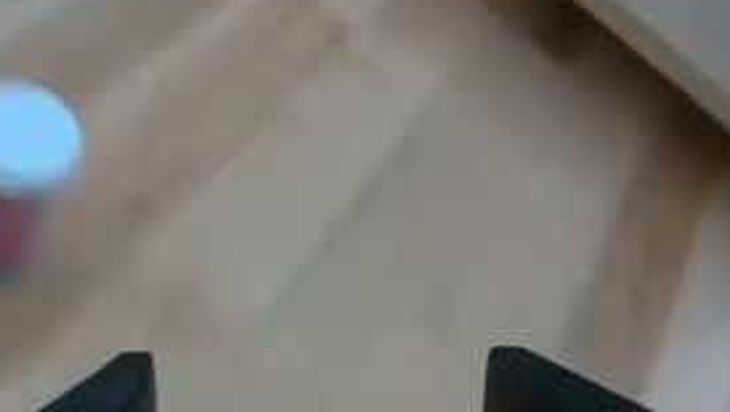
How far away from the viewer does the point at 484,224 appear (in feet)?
1.135

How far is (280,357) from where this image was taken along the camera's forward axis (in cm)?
26.8

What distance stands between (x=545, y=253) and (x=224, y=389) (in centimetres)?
15.6

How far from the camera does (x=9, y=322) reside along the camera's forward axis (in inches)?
9.00

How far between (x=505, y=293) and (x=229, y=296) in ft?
0.374

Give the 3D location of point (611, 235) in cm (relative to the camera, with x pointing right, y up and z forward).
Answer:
(10.2, -1.3, 38.2)

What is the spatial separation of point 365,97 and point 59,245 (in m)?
0.147

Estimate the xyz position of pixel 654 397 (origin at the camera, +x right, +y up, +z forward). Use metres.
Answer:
(0.109, -0.074, 0.344)

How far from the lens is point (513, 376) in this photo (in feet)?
0.328

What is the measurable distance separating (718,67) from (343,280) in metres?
0.212

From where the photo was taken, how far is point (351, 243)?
30.7 cm

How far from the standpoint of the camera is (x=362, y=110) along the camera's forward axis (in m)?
0.344

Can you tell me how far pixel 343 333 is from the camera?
0.285 m

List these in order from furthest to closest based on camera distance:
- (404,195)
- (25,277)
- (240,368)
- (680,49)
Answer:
1. (680,49)
2. (404,195)
3. (240,368)
4. (25,277)

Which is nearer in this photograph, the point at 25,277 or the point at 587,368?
the point at 25,277

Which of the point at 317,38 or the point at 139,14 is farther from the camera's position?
the point at 317,38

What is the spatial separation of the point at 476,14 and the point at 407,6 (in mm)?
39

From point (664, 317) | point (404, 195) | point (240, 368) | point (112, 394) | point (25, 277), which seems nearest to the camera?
point (112, 394)

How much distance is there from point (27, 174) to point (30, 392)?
0.224 feet

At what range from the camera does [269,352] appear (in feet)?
0.876

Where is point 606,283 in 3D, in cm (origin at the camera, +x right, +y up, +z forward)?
(9.6, -3.2, 36.4)

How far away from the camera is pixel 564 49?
17.22 inches
